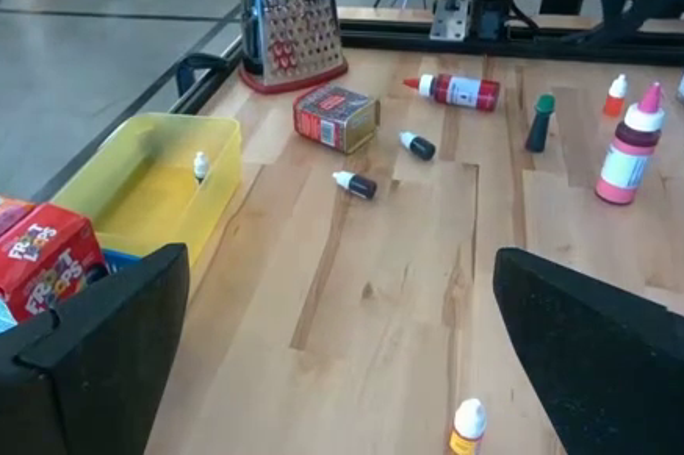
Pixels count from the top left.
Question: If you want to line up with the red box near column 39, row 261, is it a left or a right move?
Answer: Left.

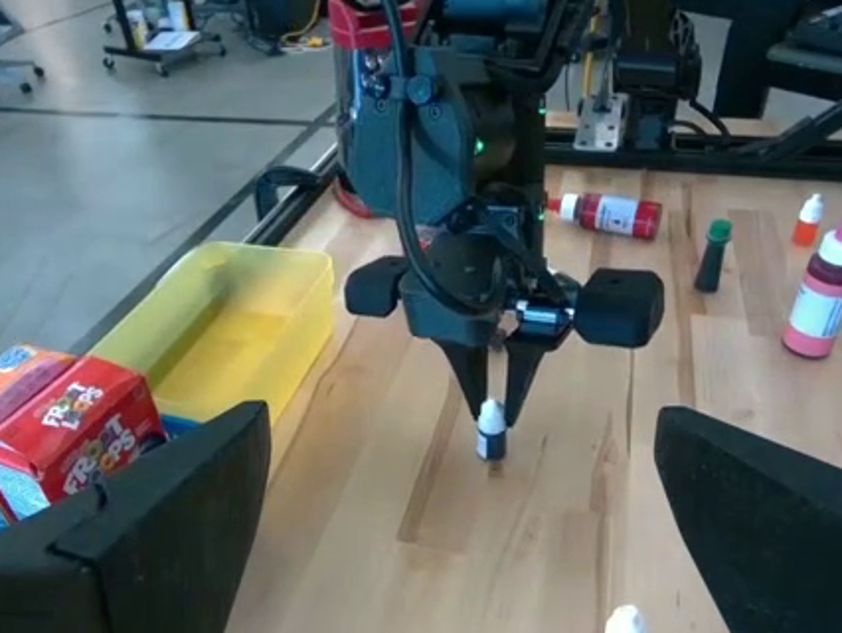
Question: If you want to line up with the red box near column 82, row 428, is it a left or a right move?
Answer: Left.

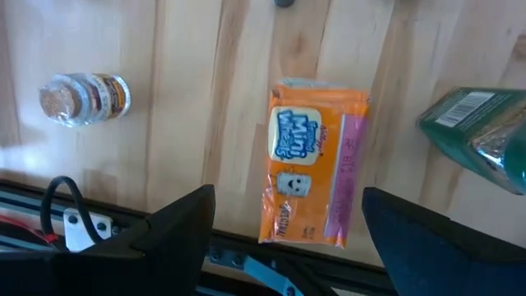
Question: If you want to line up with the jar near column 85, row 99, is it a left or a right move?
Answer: Left.

